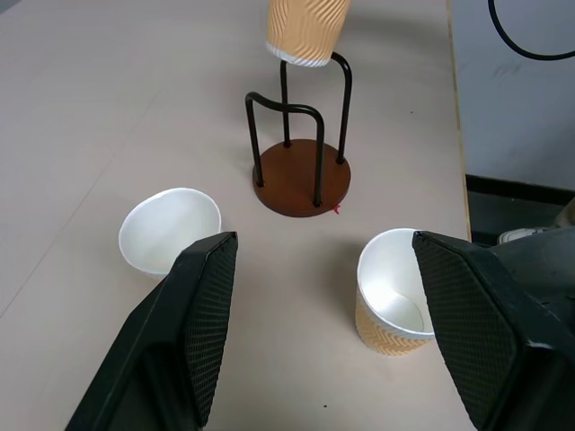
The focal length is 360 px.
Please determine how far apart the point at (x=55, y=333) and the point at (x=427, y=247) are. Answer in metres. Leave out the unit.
0.324

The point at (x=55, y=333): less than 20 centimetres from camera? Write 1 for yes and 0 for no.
0

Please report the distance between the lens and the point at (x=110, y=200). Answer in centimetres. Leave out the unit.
38.0

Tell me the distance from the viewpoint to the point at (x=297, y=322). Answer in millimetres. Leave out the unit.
298

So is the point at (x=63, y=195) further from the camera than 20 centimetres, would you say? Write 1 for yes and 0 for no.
1

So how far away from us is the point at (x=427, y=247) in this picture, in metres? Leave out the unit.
0.097

